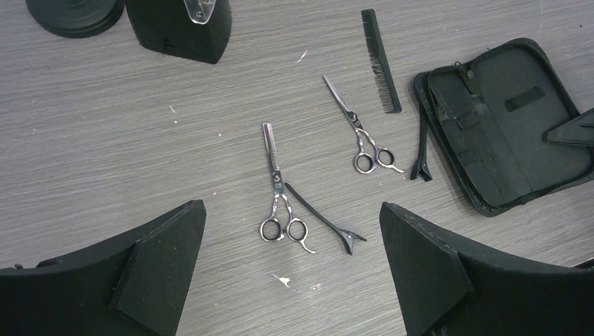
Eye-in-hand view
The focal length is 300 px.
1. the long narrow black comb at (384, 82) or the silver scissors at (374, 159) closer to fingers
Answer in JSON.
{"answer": "silver scissors"}
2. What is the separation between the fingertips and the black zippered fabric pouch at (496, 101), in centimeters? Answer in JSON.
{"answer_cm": 41.6}
